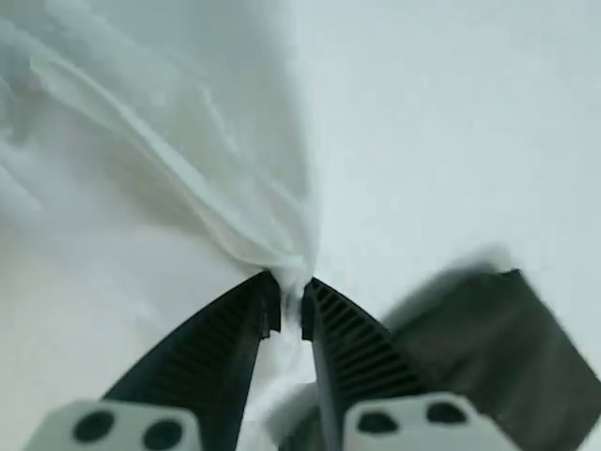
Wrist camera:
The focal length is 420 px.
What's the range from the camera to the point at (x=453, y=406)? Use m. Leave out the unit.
0.07

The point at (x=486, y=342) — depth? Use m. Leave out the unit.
0.22

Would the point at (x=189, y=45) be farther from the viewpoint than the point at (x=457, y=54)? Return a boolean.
False

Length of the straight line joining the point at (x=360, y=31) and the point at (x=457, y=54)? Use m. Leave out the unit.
0.05

